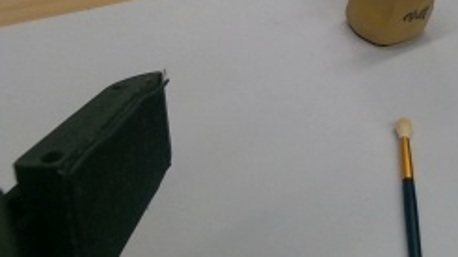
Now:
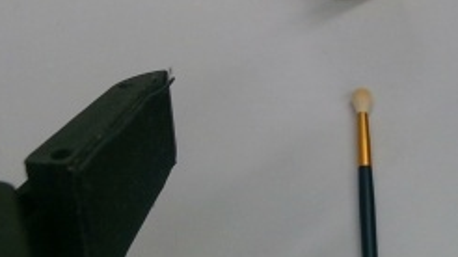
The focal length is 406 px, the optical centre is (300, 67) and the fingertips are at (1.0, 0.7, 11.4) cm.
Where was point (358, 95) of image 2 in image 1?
[401, 124]
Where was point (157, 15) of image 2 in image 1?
[228, 52]
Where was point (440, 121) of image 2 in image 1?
out of view
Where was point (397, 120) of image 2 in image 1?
[434, 146]
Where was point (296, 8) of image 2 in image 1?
[345, 54]
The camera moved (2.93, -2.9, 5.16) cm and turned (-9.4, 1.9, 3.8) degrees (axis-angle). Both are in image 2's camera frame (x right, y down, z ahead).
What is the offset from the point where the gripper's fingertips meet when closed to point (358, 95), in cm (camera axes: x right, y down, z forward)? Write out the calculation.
In image 1: (401, 124)
Lens distortion: small
Without the rotation = (401, 124) rotated by (9.4, -1.9, -3.8) degrees = (387, 51)
Disparity in y = 51 - 95 = -44 px
Pixels from centre = 51 - 67 = -16 px
Depth = (focal length * move down - pixels from centre * move ahead) / disparity = (406 * (-2.9) - (-16) * 5.16) / (-44) = (-1177.4 - (-82.56)) / (-44) = -1094.84 / (-44) = 24.9 cm
Right of the camera = (x - centre x) * depth / focal length = (358 - 300) * 24.9 / 406 = 3.6 cm
Down from the camera = (y - centre y) * depth / focal length = (95 - 67) * 24.9 / 406 = 1.7 cm
From the fingertips = (right, down, depth) - fingertips = (3.6, 1.7, 24.9) - (1.0, 0.7, 11.4) = (2.6, 1.0, 13.5) cm
Would closing now pinch that exact spot? no
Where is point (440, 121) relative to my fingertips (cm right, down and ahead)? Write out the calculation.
In image 1: out of view, so can't triangulate
Depth by eye ≈ 24.8 cm
Right of the camera = (x - centre x) * depth / focal length = (440 - 300) * 24.8 / 406 = 8.6 cm
Down from the camera = (y - centre y) * depth / focal length = (121 - 67) * 24.8 / 406 = 3.3 cm
From the fingertips = (right, down, depth) - fingertips = (8.6, 3.3, 24.8) - (1.0, 0.7, 11.4) = (7.6, 2.6, 13.4) cm
Would closing now pinch that exact spot? no
